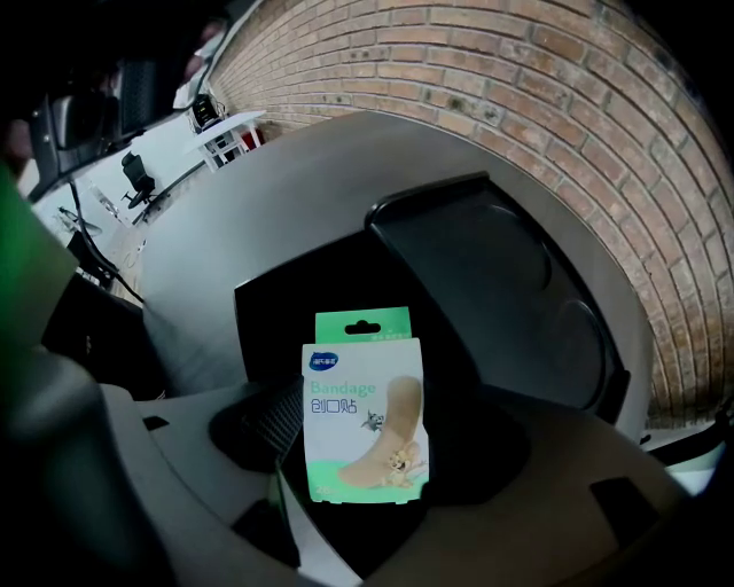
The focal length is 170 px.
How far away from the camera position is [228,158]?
163.3 centimetres

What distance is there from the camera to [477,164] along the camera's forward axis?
365mm

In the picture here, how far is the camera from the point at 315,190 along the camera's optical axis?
331mm

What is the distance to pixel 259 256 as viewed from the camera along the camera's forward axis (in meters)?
0.27

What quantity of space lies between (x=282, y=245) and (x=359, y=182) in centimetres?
20.8

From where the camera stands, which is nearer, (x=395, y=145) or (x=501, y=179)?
(x=501, y=179)

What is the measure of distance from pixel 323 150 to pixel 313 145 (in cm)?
7.6

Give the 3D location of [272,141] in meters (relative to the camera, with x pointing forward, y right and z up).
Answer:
(0.506, -0.376, 0.589)

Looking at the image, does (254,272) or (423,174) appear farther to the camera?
(423,174)

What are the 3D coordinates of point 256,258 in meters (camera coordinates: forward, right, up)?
(0.269, -0.193, 0.056)

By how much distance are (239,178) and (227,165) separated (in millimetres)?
204

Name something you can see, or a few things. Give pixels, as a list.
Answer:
- brick wall [572, 114]

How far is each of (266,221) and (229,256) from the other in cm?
9.8

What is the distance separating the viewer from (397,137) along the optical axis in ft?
1.43

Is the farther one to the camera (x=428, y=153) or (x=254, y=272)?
(x=428, y=153)

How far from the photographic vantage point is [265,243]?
0.28 m

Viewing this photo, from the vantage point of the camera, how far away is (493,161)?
1.242 ft

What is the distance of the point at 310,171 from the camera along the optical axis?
0.37 metres
